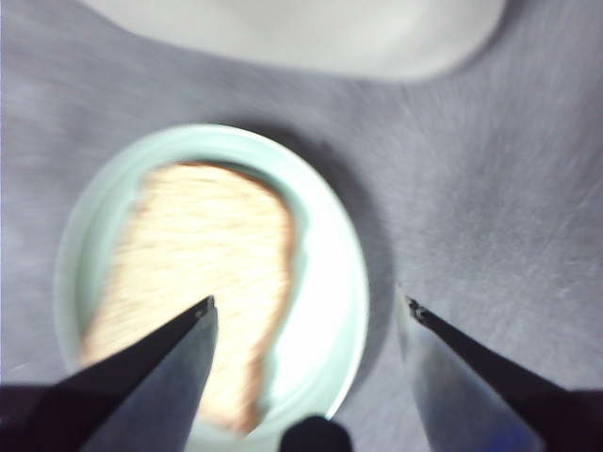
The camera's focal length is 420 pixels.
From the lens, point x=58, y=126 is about 321 millimetres away.
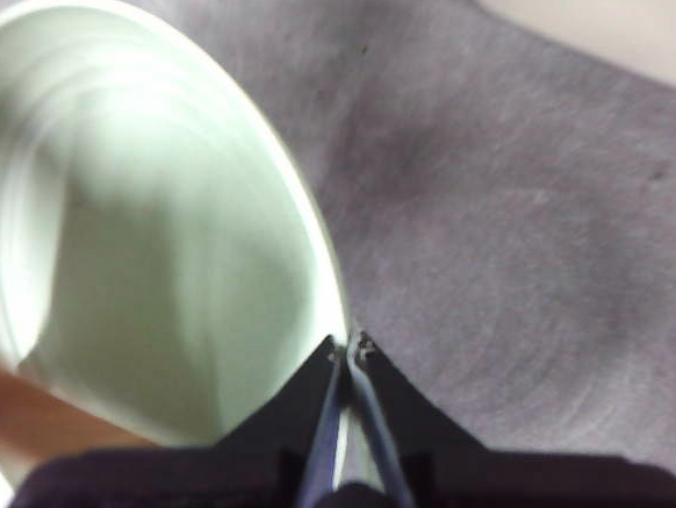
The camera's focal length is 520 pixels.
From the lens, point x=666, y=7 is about 200 millimetres away.
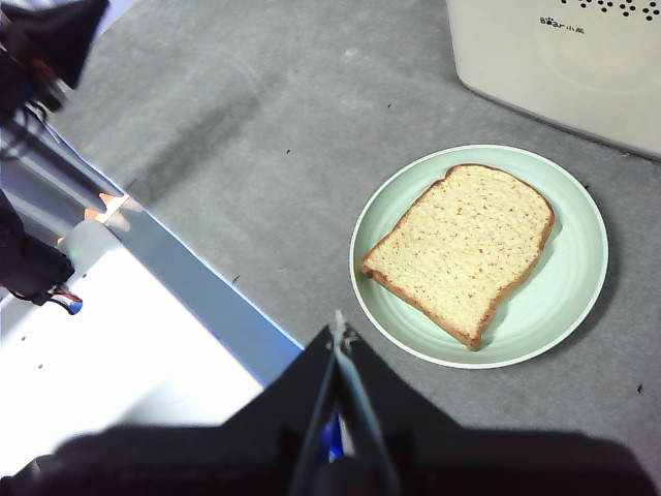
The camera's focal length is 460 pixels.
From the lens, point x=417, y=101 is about 493 millimetres away.
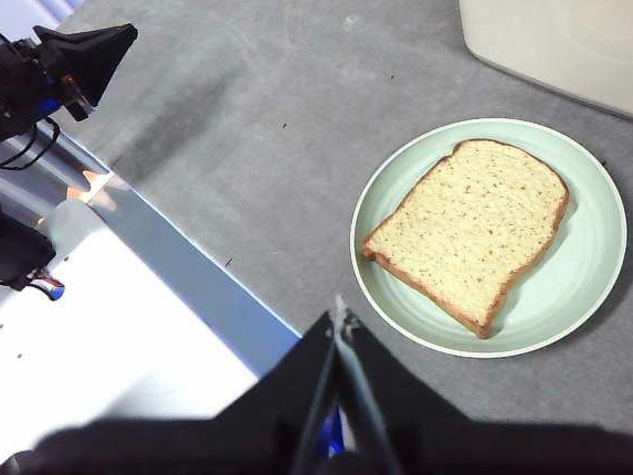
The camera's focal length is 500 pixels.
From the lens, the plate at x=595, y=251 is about 349 millimetres away.
